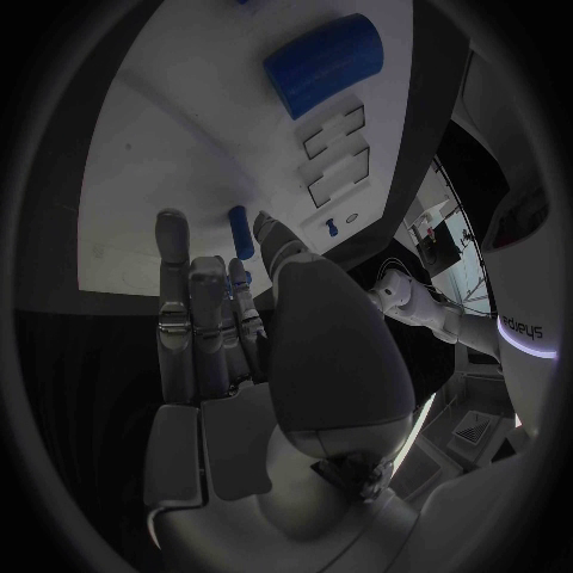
| real distance the small blue peg at (239, 230) to the board at (155, 156) | 0.08 metres |
| the spot at (327, 143) or the board at (155, 156) farther away | the spot at (327, 143) |
| more remote of the spot at (201, 199) and the small blue peg at (239, 230) | the small blue peg at (239, 230) |
| the spot at (190, 160) camera distance | 0.08 metres |
| the spot at (162, 186) depth estimate | 0.08 metres |
| sensor-to-spot at (313, 109) distance | 0.08 metres |
